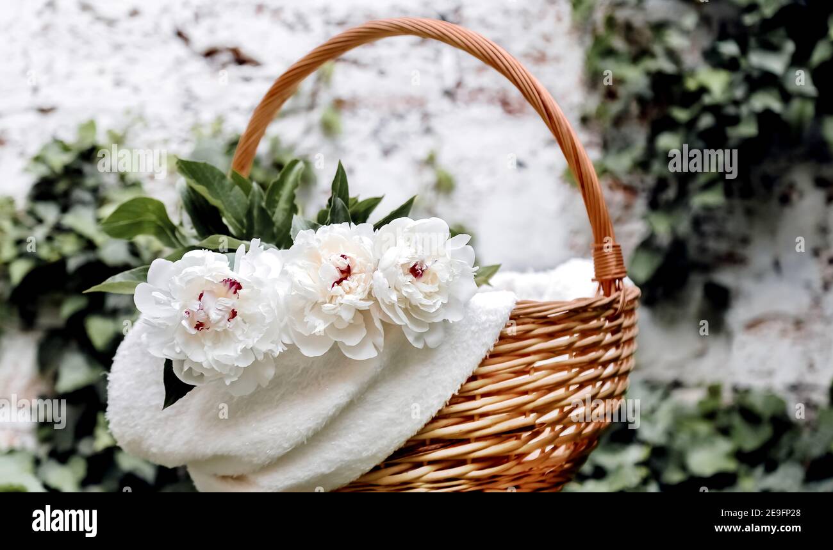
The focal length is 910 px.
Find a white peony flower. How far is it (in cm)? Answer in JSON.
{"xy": [216, 316], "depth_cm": 68.0}
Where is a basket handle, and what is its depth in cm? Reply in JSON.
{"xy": [494, 61], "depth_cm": 82.5}
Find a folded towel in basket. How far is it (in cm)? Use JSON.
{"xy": [317, 400], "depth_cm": 73.1}
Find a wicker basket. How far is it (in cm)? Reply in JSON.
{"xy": [536, 341], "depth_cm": 75.8}
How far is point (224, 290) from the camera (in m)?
0.690
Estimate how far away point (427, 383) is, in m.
0.738
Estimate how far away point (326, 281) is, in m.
0.708
